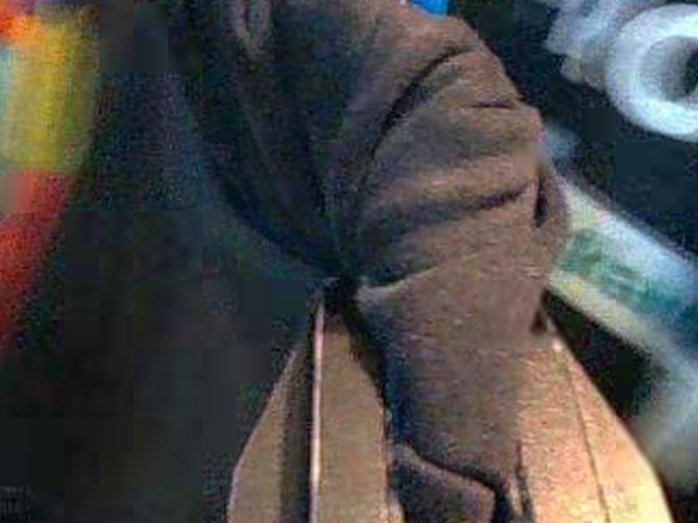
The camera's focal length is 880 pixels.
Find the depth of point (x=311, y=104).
~0.10 m
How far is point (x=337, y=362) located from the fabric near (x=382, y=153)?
~0.02 m
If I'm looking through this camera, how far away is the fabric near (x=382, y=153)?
~0.09 m
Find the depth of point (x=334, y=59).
~0.10 m
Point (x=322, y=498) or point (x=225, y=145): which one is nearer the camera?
Point (x=322, y=498)
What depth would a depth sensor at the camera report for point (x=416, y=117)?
~0.09 m
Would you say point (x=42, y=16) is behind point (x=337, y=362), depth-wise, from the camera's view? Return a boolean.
True
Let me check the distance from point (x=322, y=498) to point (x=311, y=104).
~0.05 m
